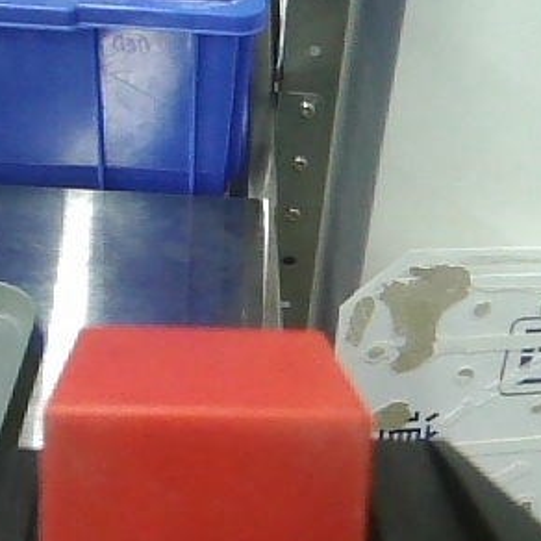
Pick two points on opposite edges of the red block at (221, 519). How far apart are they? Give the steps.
Actual size ~ 3.2 cm
Edges: (42, 517), (366, 522)
Apparent size = sqrt((366 - 42)**2 + (522 - 517)**2) = 324 px
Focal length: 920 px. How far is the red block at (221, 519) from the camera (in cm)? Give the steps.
Distance from the camera = focal length * actual size / apparent size = 920 * 3.2 / 324 = 9.1 cm
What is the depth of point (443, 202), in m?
0.862
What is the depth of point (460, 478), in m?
0.099
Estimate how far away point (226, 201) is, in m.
0.629
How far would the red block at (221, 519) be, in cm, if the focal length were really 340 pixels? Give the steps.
Distance from the camera = focal length * actual size / apparent size = 340 * 3.2 / 324 = 3.4 cm
